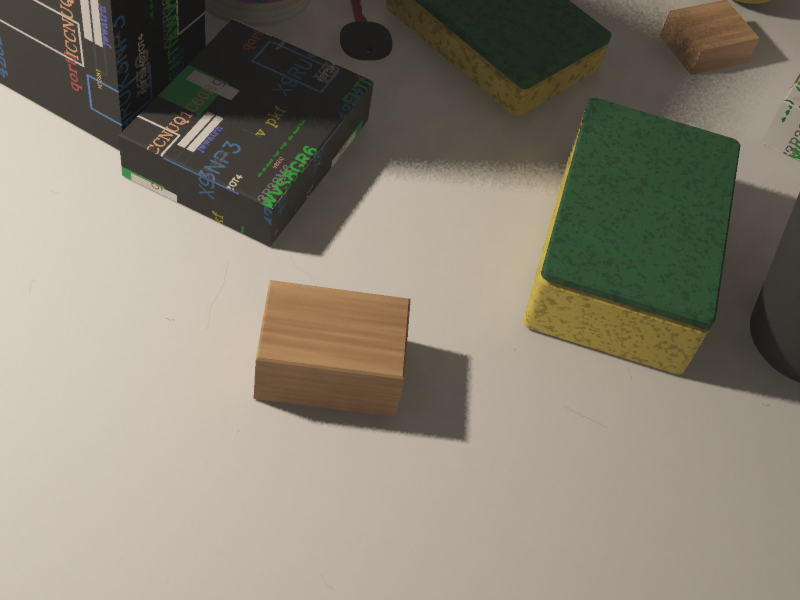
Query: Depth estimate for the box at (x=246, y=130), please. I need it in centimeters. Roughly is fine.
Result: 50 cm.
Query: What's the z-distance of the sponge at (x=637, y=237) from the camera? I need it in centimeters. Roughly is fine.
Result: 47 cm.
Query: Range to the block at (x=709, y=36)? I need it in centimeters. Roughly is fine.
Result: 60 cm.
